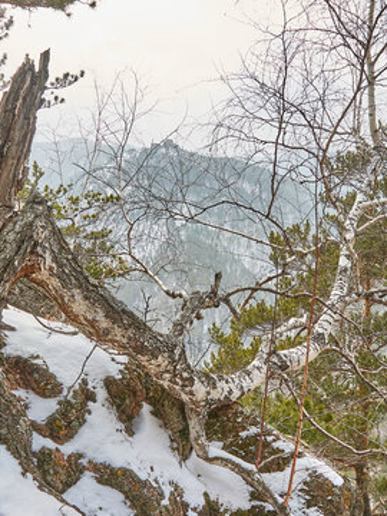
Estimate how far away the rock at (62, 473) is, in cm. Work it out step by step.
Endpoints: (37, 468), (85, 468)
Real size ≈ 31.0 cm
Apparent size = 85 - 37 = 48 px
Focal length ≈ 420 px
Depth = focal length · real size / apparent size = 420 · 31.0 / 48 = 271.2 cm
